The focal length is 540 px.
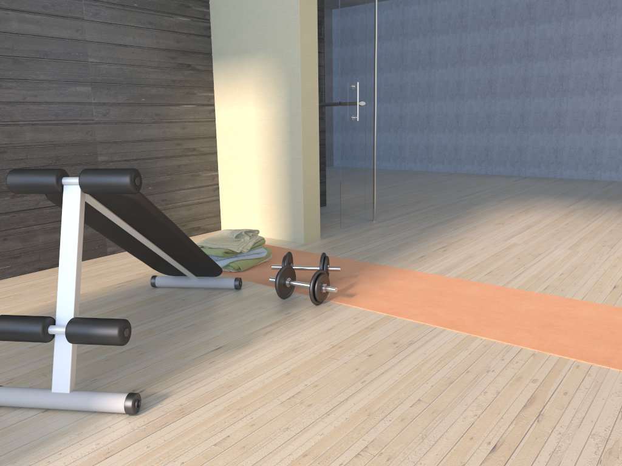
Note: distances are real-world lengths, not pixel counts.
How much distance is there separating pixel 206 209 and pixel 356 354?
2.53 m

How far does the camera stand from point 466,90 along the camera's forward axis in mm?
8297

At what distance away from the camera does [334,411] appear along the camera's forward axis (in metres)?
1.68

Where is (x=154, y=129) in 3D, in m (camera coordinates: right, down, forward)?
(-1.12, -0.74, 3.85)

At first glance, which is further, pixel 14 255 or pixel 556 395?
pixel 14 255

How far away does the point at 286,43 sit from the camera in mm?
3712

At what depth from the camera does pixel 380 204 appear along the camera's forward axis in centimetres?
564

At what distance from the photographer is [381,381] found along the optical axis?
6.12ft

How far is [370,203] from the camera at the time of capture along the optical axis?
15.2 feet

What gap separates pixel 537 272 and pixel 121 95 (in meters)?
2.87

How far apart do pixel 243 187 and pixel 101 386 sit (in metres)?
2.52

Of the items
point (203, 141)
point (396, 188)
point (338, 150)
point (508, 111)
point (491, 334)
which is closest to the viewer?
point (491, 334)

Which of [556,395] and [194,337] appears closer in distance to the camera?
[556,395]

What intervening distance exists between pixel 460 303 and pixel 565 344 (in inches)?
22.3

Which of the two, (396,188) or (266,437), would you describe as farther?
(396,188)

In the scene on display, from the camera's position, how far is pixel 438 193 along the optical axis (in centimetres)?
632

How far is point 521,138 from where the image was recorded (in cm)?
792

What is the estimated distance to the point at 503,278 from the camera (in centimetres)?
301

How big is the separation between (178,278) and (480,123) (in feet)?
21.6

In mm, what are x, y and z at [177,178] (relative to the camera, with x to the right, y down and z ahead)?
(-1004, -409, 4057)

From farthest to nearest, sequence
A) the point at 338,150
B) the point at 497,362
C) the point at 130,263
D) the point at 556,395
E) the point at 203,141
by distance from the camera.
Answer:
the point at 338,150 → the point at 203,141 → the point at 130,263 → the point at 497,362 → the point at 556,395

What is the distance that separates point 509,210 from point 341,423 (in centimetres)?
406

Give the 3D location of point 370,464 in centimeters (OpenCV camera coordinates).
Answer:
(16, 61, 142)
